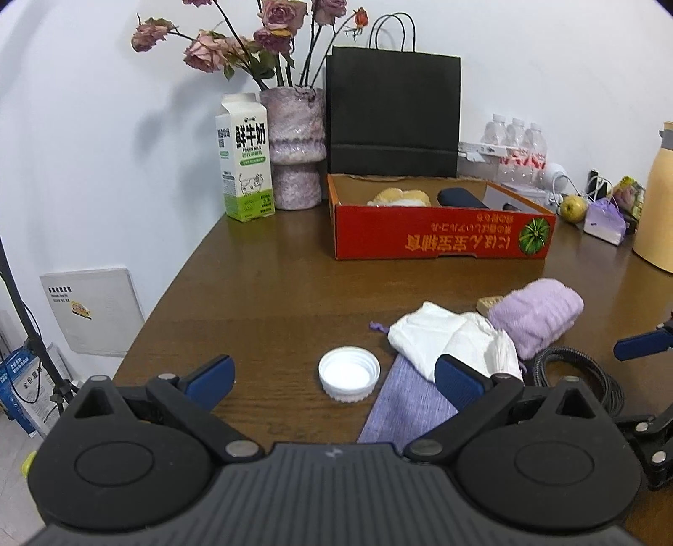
1. Can you see whether the flat purple cloth at pixel [406, 410] or the apple at pixel [574, 207] is farther from the camera?
apple
2. Quick one: the red cardboard box at pixel [442, 234] or the white bottle cap at pixel [348, 373], which is farther out from the camera?
red cardboard box
3. How far apart, point to point, are the apple at pixel [574, 207] and the folded lilac towel at pixel [536, 316], in cm? No need to be exact. Just the number.
57
4. nearer the camera? the milk carton at pixel [246, 157] or the folded lilac towel at pixel [536, 316]
folded lilac towel
5. Kindly provide the distance between the crumpled white cloth at pixel [445, 340] and the black paper bag at pixel [393, 113]. (in cm) No need to be exact. Just the number.
47
6. Estimate the distance that separates the point at [80, 306] and the milk carton at pixel [246, 157]. (in cm) No need to be exact. Just the number.
80
